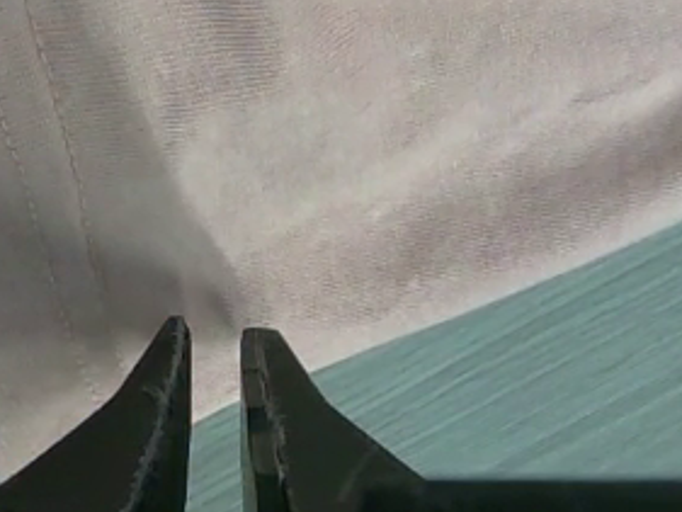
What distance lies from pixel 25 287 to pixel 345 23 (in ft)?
0.197

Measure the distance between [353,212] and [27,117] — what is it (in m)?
0.056

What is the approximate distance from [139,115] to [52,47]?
0.050 feet

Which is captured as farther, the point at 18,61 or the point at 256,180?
the point at 256,180

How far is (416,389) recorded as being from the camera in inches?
7.84

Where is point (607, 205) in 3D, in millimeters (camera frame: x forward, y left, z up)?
(173, -46, 9)

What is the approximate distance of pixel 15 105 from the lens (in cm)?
11.6

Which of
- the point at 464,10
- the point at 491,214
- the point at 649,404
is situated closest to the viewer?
the point at 464,10

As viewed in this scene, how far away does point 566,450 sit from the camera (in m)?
0.242

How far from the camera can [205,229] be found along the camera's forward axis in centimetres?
14.2

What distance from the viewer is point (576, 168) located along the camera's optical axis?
6.54 inches

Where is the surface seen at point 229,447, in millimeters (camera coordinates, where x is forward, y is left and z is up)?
(187, 22, -38)

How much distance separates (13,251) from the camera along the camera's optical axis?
132 millimetres

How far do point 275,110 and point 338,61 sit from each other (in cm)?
1.1

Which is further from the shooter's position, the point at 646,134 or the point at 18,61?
the point at 646,134

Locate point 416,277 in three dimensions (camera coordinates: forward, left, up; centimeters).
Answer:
(16.7, -1.3, -0.4)

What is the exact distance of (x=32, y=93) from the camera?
0.381 ft

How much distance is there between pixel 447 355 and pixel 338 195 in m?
0.059

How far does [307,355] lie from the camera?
0.169 metres

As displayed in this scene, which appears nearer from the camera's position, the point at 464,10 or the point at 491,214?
the point at 464,10

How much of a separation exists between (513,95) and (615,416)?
0.117 meters

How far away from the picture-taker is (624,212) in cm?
17.4

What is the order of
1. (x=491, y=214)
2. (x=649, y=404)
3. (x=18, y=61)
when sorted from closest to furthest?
(x=18, y=61), (x=491, y=214), (x=649, y=404)
